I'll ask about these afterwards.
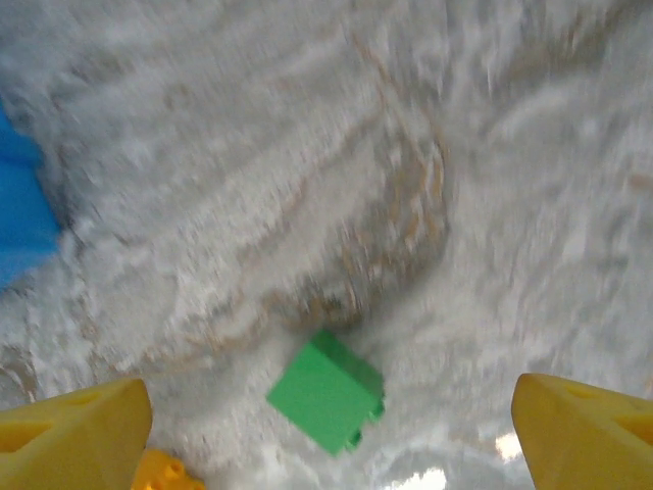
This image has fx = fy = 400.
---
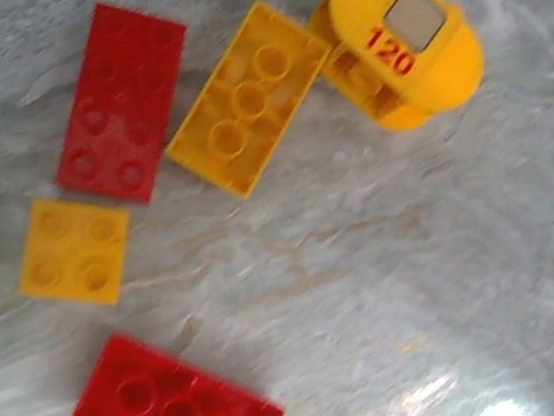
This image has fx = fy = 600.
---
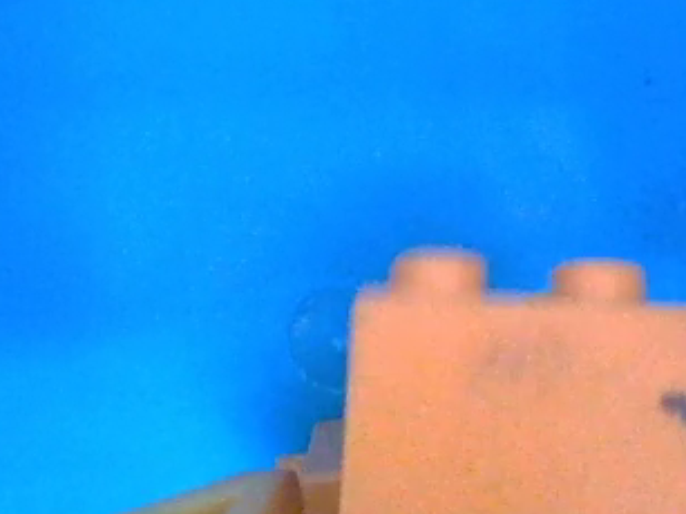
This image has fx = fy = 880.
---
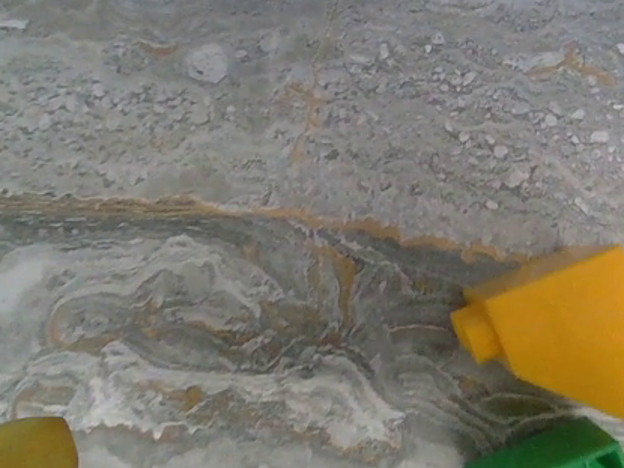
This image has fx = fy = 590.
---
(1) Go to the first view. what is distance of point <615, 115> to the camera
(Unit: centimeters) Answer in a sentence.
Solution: Point <615, 115> sits about 17.7 cm away.
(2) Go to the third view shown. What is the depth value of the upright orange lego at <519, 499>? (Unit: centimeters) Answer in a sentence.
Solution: I'd say 7.4 cm.
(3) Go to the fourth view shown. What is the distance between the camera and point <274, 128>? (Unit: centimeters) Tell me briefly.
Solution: Around 14.9 cm.
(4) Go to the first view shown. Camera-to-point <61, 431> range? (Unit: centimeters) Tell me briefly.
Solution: Roughly 6.7 cm from the viewpoint.
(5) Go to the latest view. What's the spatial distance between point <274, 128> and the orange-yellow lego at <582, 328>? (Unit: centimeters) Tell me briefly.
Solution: About 8.5 cm apart.
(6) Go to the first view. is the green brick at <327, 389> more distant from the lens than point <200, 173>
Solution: No
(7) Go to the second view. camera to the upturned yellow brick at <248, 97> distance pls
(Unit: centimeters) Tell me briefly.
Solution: Roughly 21.1 cm from the viewpoint.
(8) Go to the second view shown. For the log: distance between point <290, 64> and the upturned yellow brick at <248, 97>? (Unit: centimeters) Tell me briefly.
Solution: Roughly 2.0 cm.
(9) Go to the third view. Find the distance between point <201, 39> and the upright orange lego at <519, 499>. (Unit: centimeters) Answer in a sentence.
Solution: It's about 9.1 cm.
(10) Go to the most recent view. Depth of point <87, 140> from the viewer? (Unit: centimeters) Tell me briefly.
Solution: Looks like 15.4 cm.
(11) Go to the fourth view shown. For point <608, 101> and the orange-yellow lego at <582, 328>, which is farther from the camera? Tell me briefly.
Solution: Probably point <608, 101>.
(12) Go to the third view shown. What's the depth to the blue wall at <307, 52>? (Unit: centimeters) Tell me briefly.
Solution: 13.6 cm, roughly.
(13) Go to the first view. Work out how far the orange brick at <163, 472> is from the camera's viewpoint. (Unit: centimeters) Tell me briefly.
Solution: 19.5 cm or so.
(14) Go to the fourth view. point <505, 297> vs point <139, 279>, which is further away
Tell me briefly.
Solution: Point <139, 279>, I'd say.
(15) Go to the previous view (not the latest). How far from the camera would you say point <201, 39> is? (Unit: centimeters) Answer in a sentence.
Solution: It's about 13.7 cm away.
